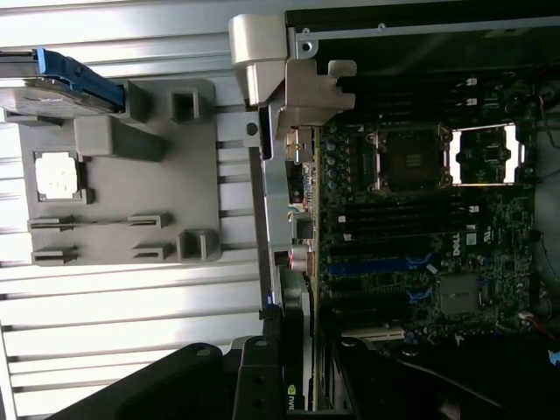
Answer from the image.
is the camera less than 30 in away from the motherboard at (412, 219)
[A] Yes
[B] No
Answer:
A
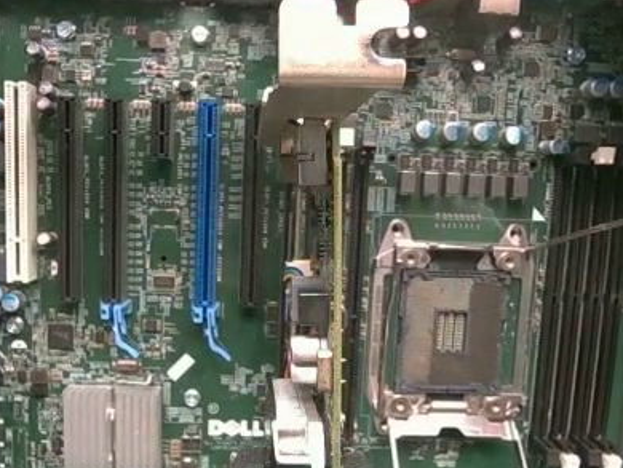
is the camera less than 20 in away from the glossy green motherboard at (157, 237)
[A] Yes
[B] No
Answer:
A
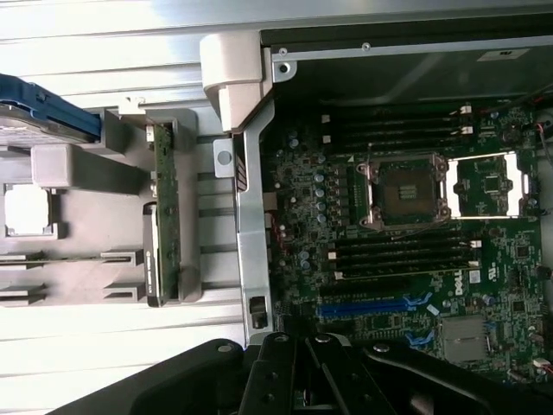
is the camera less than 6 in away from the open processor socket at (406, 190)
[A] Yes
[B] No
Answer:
B
